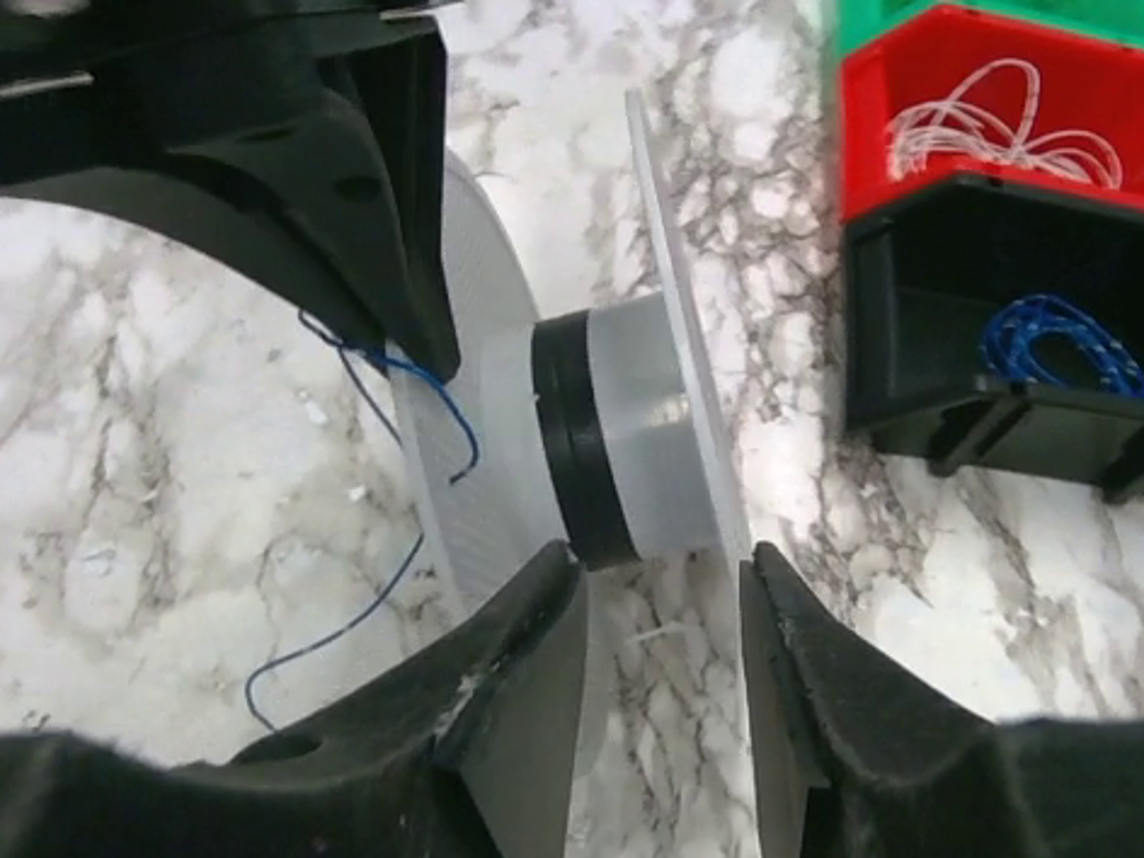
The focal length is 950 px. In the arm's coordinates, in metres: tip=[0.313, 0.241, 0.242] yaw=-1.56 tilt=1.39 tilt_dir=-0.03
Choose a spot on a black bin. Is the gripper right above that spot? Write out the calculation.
Black bin: at (973, 243)
Going straight down, the gripper lands at: (545, 804)
Offset right in the picture ≈ 0.186 m
Offset up in the picture ≈ 0.258 m
Picture right, in the arm's axes = (cos(yaw), sin(yaw)) = (cos(-1.56), sin(-1.56)) = (0.011, -1.000)
Picture up, in the arm's axes = (-sin(yaw), cos(yaw)) = (1.000, 0.011)
Move = offset right × picture right + offset up × picture up = 0.186 × (0.011, -1.000) + 0.258 × (1.000, 0.011) = (0.260, -0.183) m
Goal = tip + move = (0.313, 0.241) + (0.260, -0.183) = (0.573, 0.058) m
Length of the move = √(0.260² + (-0.183)²) = 0.318 m
Lined up (within 0.02 m)? 0.318 ≥ 0.02, so no
